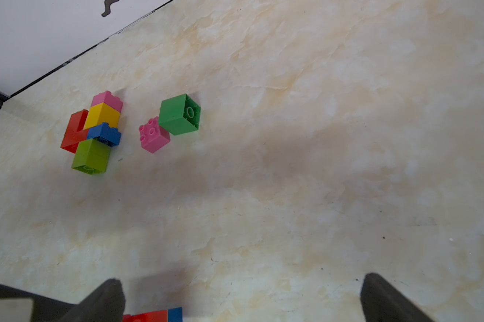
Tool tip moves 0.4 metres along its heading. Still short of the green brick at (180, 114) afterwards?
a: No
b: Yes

a

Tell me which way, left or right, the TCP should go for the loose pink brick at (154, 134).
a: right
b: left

b

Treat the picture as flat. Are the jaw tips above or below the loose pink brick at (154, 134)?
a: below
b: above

a

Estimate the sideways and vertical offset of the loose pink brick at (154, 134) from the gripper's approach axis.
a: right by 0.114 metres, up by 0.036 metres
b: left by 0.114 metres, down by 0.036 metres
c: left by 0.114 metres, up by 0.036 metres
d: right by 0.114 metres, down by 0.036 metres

b

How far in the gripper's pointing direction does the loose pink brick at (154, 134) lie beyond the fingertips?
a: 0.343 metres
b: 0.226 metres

b

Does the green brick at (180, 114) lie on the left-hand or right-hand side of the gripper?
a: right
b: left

b

